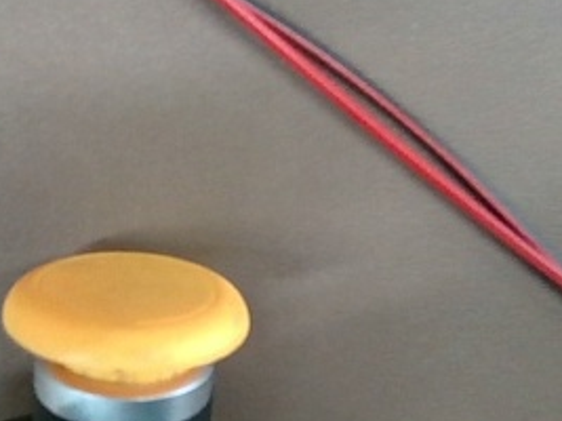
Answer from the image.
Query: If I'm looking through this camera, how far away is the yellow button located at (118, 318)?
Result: about 12.6 cm
